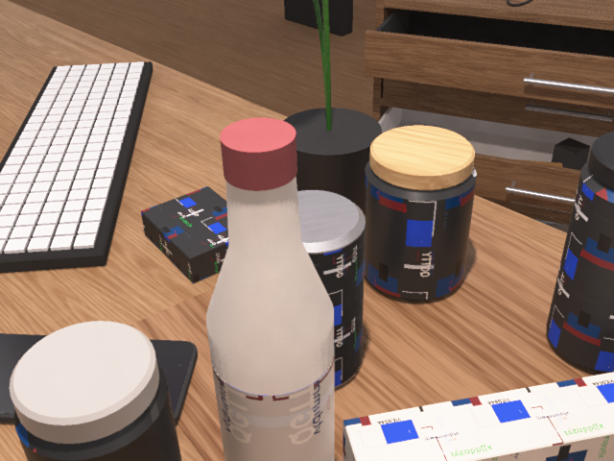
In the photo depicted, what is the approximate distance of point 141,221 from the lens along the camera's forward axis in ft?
2.137

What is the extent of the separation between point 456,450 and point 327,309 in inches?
5.11

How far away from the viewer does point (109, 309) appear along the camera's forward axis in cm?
55.0

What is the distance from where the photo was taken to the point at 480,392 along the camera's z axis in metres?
0.471

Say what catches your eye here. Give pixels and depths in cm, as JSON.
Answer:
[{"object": "box", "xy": [191, 231], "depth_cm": 58.8}, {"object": "keyboard", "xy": [70, 167], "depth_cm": 70.3}]

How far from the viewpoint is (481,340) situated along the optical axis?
0.511 metres

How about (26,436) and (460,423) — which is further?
(460,423)

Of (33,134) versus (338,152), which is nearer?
(338,152)

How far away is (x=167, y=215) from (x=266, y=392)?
319 mm

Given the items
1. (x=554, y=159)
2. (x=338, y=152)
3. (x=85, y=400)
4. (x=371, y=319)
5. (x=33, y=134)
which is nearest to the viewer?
(x=85, y=400)

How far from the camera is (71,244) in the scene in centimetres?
59.7

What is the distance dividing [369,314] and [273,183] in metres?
0.279

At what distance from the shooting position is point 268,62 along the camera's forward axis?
8.834ft

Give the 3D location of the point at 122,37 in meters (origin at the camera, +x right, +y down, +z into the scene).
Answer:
(-0.771, -0.803, 2.960)

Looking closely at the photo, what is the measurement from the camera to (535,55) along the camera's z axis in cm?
124.9

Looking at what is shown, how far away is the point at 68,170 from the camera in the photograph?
700 millimetres

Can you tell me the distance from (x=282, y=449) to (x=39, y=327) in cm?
27.3

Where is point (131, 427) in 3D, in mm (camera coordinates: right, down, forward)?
(-72, 81, 293)
